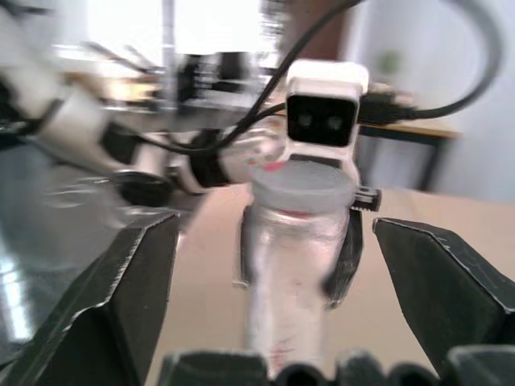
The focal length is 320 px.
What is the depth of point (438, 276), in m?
0.073
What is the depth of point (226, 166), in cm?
30.5
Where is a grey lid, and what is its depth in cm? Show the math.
Pixel: (304, 186)
Endpoints: (252, 180), (354, 192)
Size in the image = sqrt((354 - 252)^2 + (192 - 180)^2) = 103 px
Real size: about 4.7 cm
Depth = focal length * real size / size in the image = 320 * 4.7 / 103 = 14.6 cm
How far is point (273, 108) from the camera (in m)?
0.248
